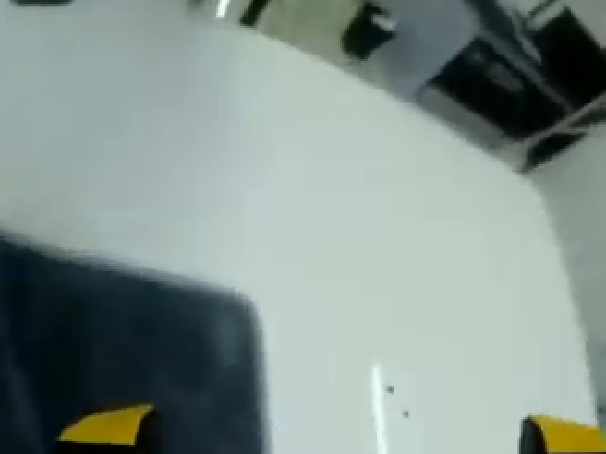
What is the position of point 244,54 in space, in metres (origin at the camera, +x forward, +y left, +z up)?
(0.513, 0.085, 0.244)

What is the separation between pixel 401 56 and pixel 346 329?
2202mm

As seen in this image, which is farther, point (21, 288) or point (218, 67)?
point (218, 67)

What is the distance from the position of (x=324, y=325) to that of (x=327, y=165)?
210 millimetres

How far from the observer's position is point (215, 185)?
388 mm

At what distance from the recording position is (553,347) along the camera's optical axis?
0.621 metres

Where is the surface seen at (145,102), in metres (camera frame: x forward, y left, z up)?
(0.386, 0.172, 0.135)

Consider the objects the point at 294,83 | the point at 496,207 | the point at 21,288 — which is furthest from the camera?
the point at 496,207

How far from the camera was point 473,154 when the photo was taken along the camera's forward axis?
78.3cm

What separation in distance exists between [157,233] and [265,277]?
0.109m

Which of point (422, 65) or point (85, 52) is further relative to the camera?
point (422, 65)

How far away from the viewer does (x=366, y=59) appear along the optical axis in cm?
228.5

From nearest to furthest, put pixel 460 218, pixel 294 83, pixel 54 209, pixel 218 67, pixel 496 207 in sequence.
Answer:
pixel 54 209
pixel 218 67
pixel 294 83
pixel 460 218
pixel 496 207

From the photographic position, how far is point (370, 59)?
2.274 m

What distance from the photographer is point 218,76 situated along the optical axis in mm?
463

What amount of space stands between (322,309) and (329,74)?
0.394 m

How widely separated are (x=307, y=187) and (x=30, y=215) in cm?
30.0

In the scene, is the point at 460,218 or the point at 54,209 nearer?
the point at 54,209

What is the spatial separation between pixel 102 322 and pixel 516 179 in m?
0.933

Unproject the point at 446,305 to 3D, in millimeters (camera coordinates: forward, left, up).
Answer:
(495, -191, -105)

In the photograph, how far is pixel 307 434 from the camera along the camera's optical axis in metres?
0.314

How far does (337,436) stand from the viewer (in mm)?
327

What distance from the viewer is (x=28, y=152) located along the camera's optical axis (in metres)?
0.290
